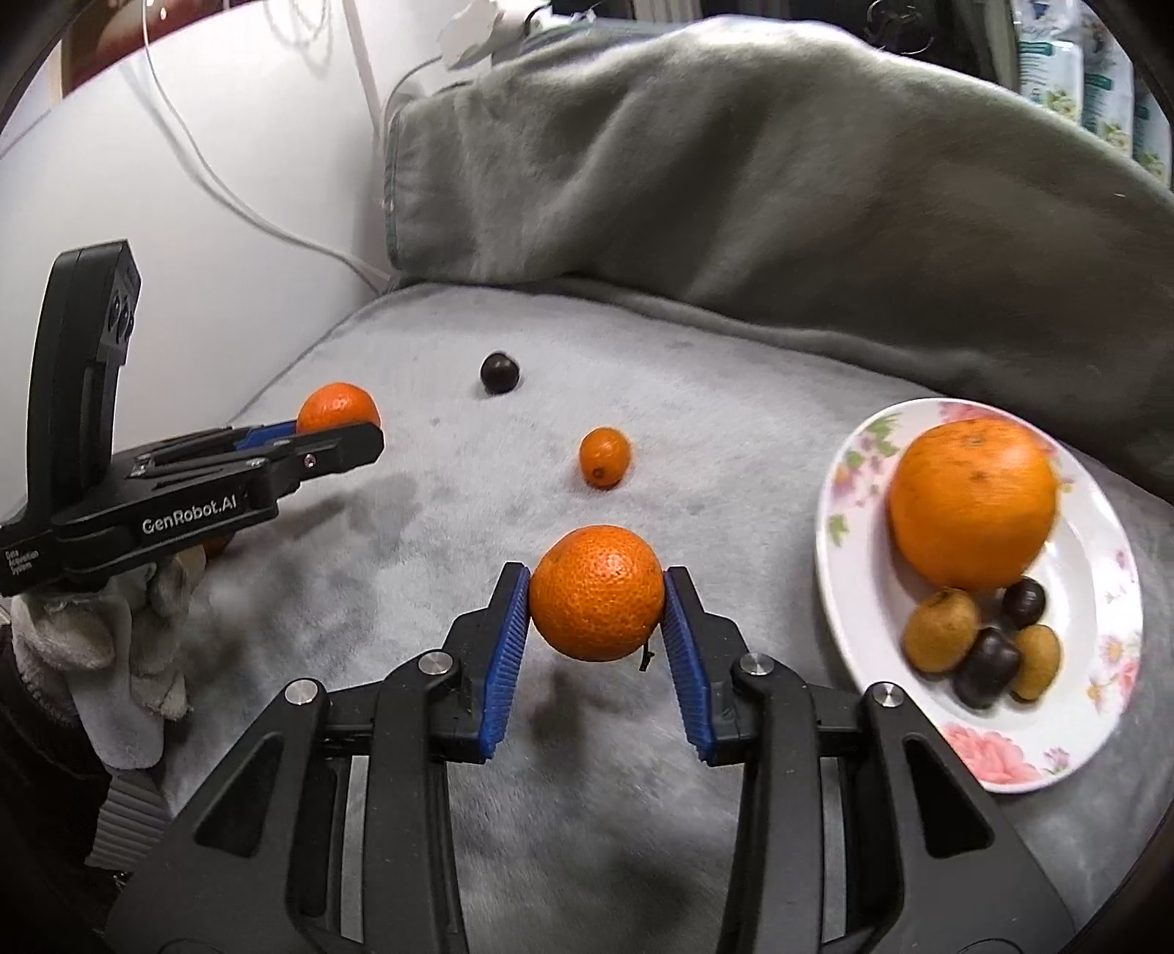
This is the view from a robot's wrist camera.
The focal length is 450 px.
Input: What does the kumquat measure across?
A: 13 millimetres
B: 43 millimetres
C: 24 millimetres
Output: C
Input: Okay, the kumquat versus the dark round fruit: which one's closer to the camera?
A: the dark round fruit
B: the kumquat
Output: B
Input: Distance, the floral plate at column 844, row 529 to the dark round fruit at column 500, row 373?
A: 106 millimetres
B: 29 millimetres
C: 55 millimetres
D: 202 millimetres
Output: D
